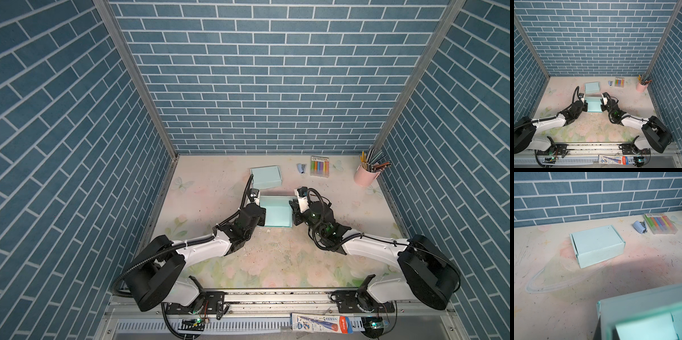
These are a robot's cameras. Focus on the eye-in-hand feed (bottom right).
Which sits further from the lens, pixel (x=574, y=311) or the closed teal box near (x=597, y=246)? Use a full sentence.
Given the closed teal box near (x=597, y=246) and pixel (x=574, y=311), the farther one from the lens is the closed teal box near (x=597, y=246).
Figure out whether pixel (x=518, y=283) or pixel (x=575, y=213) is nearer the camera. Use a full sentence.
From the camera's viewpoint, the closer of pixel (x=575, y=213) and pixel (x=518, y=283) is pixel (x=518, y=283).
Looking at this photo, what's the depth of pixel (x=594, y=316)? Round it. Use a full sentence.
From the viewpoint of this photo, pixel (x=594, y=316) is 20 cm away.
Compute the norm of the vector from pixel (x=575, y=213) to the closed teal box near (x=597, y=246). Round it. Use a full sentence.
The closed teal box near (x=597, y=246) lies at a distance from pixel (x=575, y=213) of about 27 cm.
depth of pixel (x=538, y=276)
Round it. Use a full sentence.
The distance from the camera to pixel (x=538, y=276) is 27 cm.
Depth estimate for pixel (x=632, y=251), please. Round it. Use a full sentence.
Pixel (x=632, y=251) has a depth from the camera of 33 cm.
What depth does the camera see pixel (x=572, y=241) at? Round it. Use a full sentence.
The distance from the camera to pixel (x=572, y=241) is 30 cm.
